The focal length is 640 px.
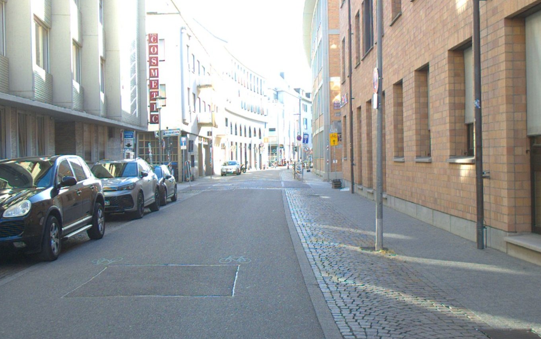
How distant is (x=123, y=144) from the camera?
2929cm

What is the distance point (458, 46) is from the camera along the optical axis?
41.4 ft

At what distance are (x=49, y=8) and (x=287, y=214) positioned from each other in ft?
33.4

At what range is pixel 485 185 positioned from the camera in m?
10.8

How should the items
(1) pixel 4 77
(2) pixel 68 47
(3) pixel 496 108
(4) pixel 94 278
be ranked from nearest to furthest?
(4) pixel 94 278
(3) pixel 496 108
(1) pixel 4 77
(2) pixel 68 47

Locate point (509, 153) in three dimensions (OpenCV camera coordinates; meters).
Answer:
(3.69, -0.24, 10.06)

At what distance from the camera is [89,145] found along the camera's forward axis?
1020 inches

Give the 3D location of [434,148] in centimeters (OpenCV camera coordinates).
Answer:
(362, -45, 1436)

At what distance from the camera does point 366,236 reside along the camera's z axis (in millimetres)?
12841

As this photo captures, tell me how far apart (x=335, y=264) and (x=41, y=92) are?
12.8m

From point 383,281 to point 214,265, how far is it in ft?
8.43

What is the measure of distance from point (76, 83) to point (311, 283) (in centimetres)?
1674

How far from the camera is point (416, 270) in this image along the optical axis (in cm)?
906

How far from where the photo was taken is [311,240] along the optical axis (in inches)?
485

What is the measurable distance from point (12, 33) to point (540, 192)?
14.1 metres

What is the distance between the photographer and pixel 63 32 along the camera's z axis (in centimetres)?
2112

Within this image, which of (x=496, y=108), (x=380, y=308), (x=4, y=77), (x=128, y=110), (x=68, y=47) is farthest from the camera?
(x=128, y=110)

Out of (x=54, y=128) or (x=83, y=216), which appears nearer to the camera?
(x=83, y=216)

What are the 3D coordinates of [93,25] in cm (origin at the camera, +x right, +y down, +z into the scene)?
(-690, -536, 2472)

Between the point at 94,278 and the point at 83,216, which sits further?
the point at 83,216

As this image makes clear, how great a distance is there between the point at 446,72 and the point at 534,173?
12.5ft

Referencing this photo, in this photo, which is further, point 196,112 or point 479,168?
point 196,112

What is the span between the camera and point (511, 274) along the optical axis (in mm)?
8516
